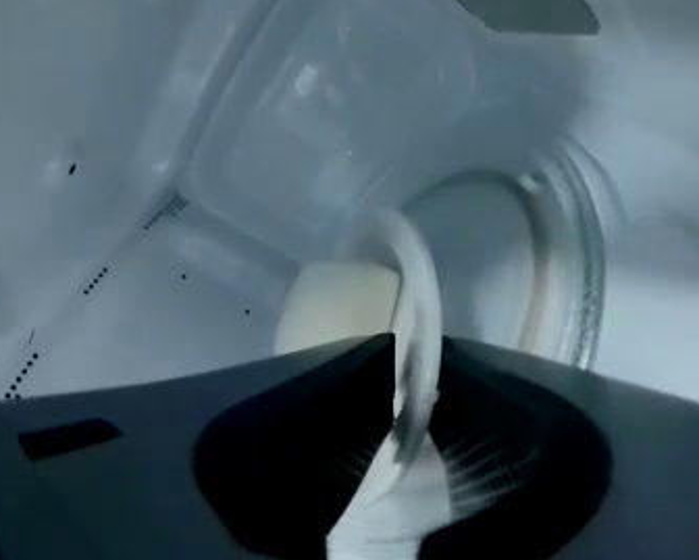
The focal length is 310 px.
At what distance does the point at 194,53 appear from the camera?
172 millimetres

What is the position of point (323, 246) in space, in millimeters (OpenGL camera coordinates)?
(-27, 34, -333)

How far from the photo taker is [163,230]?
278 millimetres

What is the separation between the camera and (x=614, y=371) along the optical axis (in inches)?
2.83

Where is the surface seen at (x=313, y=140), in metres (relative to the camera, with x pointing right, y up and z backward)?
(-0.036, 0.121, -0.263)

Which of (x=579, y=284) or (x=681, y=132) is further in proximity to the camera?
(x=579, y=284)

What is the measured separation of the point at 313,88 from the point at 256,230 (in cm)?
15.5

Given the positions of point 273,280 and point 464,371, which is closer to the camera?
point 464,371

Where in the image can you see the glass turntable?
(568,252)

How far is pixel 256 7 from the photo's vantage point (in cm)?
17.0

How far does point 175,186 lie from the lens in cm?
28.1

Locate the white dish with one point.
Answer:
(408, 315)

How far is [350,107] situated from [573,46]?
20.0 centimetres

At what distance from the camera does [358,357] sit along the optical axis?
100mm

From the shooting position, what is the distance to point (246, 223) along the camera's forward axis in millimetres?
321

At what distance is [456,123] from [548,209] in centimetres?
14.7

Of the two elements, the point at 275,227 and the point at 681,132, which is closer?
the point at 681,132

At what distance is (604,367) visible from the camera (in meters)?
0.075

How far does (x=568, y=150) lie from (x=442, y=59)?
149mm
